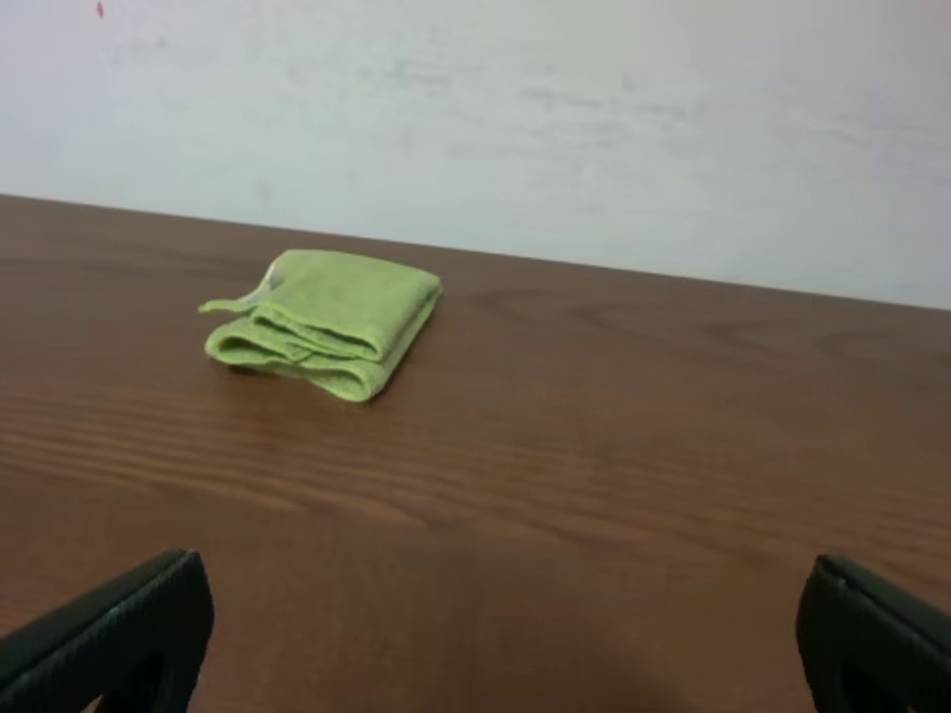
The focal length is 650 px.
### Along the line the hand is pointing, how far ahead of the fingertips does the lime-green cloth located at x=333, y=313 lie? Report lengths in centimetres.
31 centimetres.

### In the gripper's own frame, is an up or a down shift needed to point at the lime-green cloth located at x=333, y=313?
Down.

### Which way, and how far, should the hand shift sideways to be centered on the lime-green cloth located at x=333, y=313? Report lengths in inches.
Left: 4 inches.

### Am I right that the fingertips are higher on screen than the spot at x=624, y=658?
Yes.

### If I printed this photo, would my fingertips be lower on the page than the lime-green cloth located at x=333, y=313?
Yes.

